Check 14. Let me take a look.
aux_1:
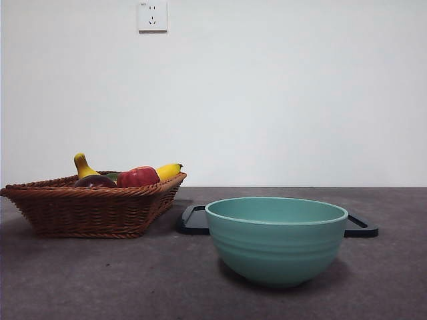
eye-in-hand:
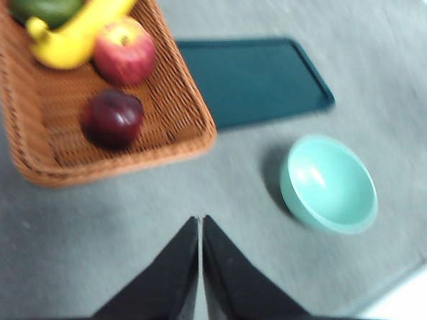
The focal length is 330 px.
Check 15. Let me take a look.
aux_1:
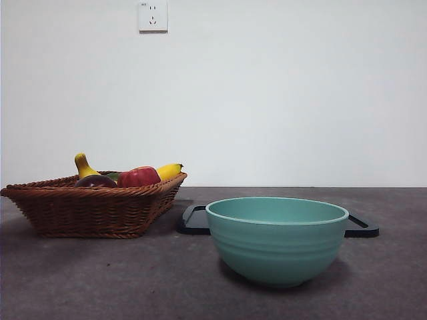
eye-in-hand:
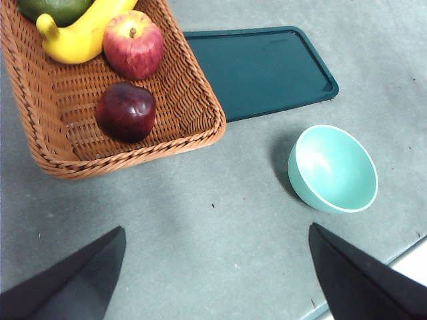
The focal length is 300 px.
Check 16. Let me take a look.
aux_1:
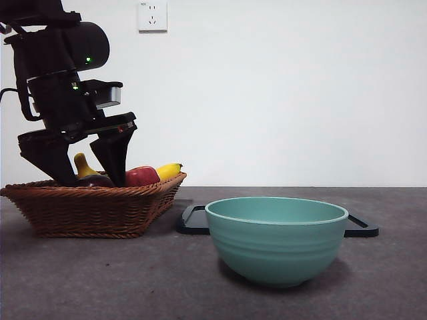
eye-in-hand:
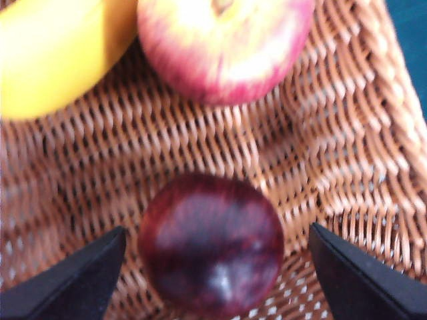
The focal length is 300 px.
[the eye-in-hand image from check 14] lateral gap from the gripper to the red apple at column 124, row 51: left 84 mm
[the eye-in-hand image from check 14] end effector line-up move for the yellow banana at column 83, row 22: left 137 mm, up 72 mm
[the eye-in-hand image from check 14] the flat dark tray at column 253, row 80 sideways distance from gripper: right 81 mm
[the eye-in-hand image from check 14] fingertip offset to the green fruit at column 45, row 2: left 175 mm, up 93 mm, forward 299 mm
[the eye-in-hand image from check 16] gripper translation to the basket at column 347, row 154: right 62 mm, up 22 mm, forward 35 mm
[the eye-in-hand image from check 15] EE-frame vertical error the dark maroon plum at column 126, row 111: up 10 mm
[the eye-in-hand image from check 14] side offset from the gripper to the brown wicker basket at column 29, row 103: left 172 mm
